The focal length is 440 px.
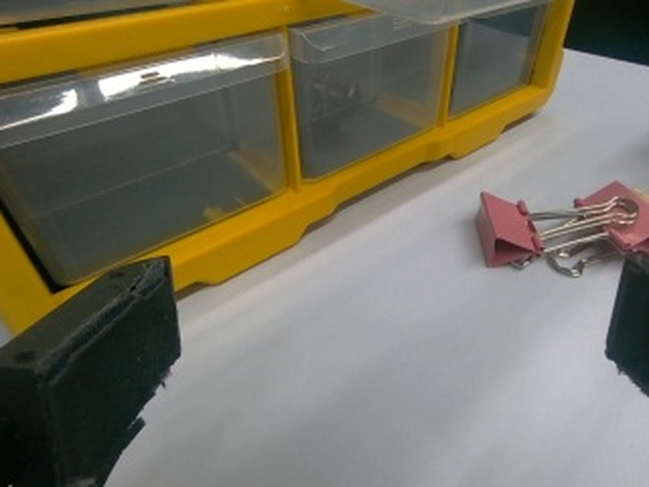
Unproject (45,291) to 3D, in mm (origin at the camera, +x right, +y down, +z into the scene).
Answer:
(-105, 18, 172)

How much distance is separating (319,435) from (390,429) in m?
0.026

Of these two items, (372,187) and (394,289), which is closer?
(394,289)

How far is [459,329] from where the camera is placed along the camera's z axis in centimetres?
19.5

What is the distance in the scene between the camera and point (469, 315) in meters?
0.201

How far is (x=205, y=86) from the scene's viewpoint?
6.68 inches

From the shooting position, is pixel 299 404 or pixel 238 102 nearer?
pixel 299 404

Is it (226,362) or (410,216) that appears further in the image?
(410,216)

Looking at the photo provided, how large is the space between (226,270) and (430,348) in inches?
4.13

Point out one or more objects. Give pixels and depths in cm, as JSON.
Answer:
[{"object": "organizer", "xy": [175, 173], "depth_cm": 19.2}]

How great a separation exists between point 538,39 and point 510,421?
0.972ft

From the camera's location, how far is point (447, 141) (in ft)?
0.953

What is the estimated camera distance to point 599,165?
29.8cm

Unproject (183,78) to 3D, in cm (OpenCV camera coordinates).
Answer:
(-5.1, -6.1, 16.5)

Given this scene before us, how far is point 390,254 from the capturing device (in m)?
0.235

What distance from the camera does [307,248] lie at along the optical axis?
0.242 metres

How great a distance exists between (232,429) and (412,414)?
6.8 centimetres

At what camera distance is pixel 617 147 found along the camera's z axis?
12.49 inches
